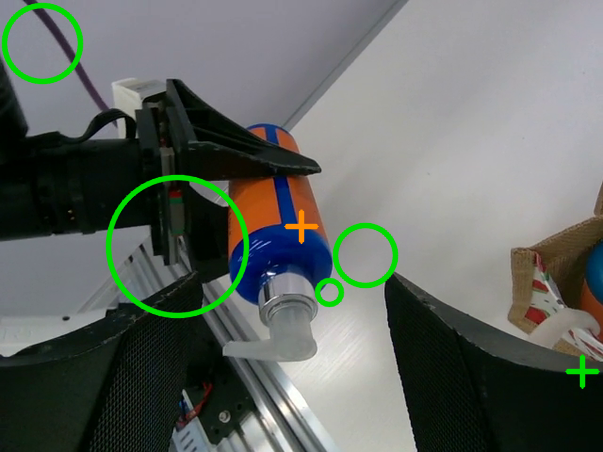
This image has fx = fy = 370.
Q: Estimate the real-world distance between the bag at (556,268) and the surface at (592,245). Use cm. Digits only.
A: 2.5
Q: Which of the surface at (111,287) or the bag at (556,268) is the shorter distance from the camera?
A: bag at (556,268)
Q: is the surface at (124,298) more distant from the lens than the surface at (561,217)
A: Yep.
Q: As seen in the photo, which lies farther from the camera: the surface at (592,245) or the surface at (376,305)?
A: surface at (376,305)
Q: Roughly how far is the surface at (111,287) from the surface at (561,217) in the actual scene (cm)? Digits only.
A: 70.0
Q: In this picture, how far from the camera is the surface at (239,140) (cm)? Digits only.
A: 23.4
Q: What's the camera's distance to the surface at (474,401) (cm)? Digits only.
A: 7.4
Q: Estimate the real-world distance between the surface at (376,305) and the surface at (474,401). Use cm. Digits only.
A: 35.2
